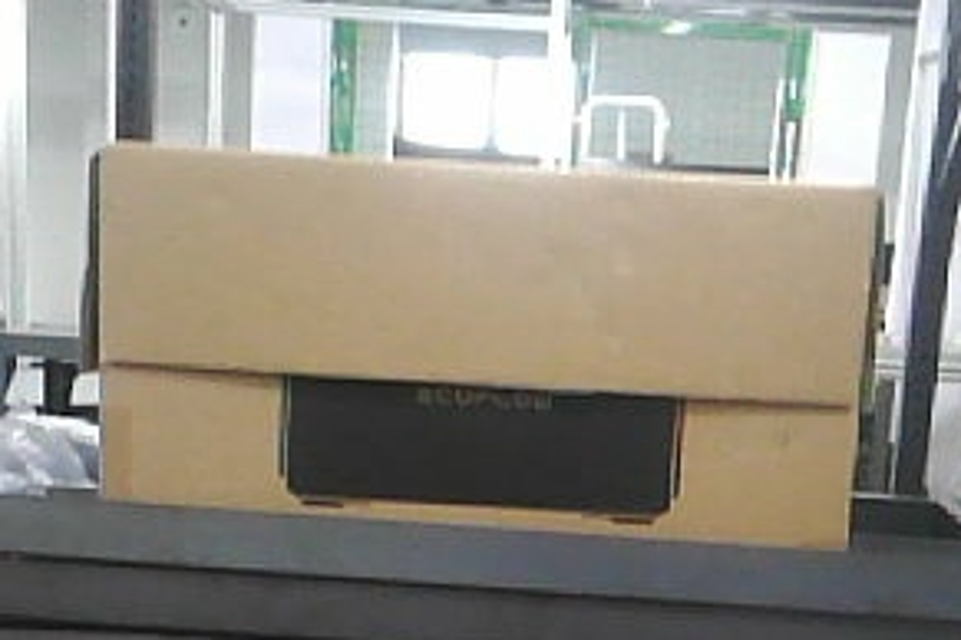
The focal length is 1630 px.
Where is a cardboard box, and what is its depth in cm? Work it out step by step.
Position in the image: (378, 338)
Opposite edges: (100, 318), (857, 369)
Size in the image = √((857 - 100)² + (369 - 318)²) = 759 px
Physical size ≈ 43.8 cm
Distance = focal length · physical size / size in the image = 1630 · 43.8 / 759 = 94.1 cm
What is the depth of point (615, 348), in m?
0.94
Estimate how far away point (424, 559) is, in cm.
94.1
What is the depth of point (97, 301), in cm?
98.9
